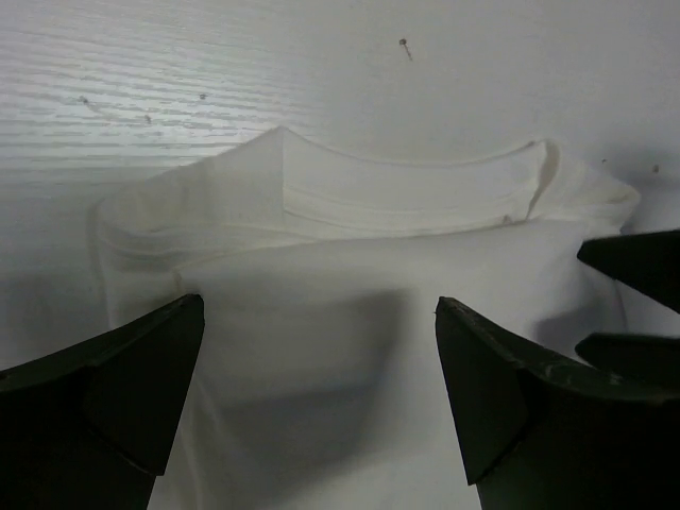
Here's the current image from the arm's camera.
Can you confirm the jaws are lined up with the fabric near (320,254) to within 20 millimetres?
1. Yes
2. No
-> 1
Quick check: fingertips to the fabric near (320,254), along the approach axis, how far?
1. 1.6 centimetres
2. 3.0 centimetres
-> 2
